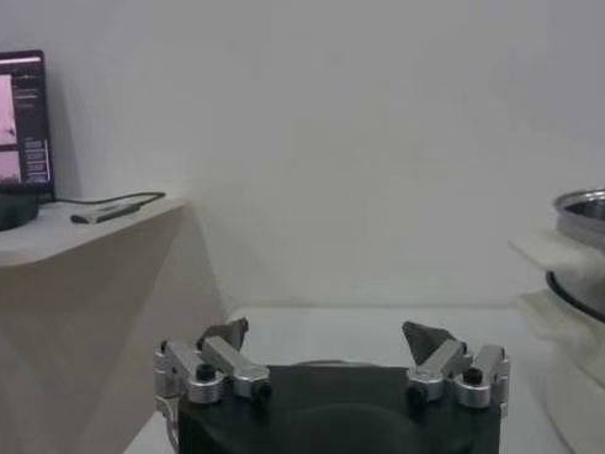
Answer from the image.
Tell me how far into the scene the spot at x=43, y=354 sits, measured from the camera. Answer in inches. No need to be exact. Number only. 33
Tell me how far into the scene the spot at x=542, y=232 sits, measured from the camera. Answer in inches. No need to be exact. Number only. 14
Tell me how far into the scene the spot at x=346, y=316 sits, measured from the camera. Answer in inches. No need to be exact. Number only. 26
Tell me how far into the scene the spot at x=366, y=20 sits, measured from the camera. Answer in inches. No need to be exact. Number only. 24
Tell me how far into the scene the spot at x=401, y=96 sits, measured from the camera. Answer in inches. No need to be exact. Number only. 25
